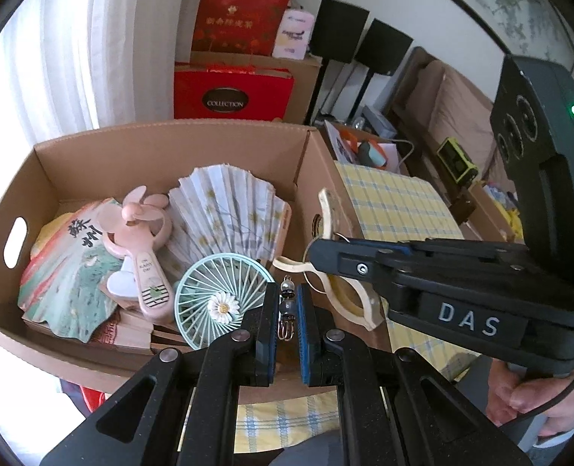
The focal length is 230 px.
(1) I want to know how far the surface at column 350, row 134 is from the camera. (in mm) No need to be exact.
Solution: Roughly 740 millimeters.
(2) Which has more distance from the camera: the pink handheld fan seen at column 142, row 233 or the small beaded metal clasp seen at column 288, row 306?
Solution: It's the pink handheld fan.
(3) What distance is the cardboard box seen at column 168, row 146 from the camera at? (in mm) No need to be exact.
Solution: Depth: 221 millimeters.
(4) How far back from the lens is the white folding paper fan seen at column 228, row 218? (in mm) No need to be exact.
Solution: It's roughly 241 millimeters from the lens.
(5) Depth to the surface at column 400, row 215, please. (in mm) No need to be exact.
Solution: Roughly 377 millimeters.
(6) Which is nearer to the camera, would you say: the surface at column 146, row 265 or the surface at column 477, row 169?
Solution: The surface at column 146, row 265 is in front.
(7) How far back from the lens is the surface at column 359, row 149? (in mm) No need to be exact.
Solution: Close to 756 millimeters.
